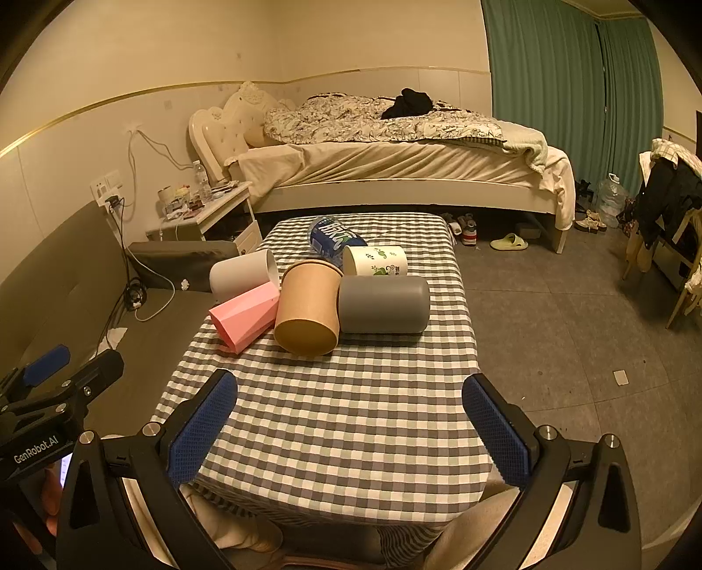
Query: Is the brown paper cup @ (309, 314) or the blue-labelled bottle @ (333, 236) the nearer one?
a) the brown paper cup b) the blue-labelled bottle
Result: a) the brown paper cup
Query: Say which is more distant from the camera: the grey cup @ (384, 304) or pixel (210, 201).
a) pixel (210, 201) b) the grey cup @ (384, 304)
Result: a) pixel (210, 201)
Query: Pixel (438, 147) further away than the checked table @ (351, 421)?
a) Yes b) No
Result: a) Yes
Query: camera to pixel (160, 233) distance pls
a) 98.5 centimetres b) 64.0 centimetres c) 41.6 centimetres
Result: a) 98.5 centimetres
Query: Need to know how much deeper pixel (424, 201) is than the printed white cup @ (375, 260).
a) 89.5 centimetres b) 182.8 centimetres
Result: a) 89.5 centimetres
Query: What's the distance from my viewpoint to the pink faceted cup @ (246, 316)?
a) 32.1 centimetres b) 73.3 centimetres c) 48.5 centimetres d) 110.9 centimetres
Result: a) 32.1 centimetres
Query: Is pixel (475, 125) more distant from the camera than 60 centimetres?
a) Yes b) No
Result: a) Yes
